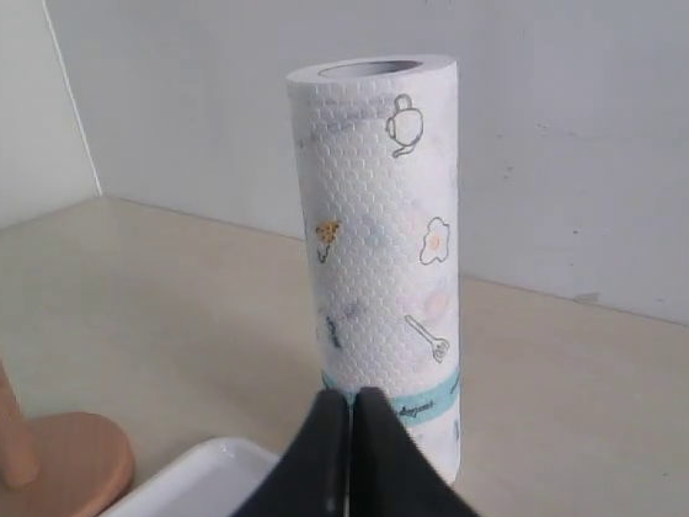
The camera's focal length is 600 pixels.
how far left-right is the roll at [374, 122] relative to the hand
0.4 in right

Would moving the gripper 13 in in its pointing direction leave it still before the roll at [374, 122]?
A) Yes B) No
B

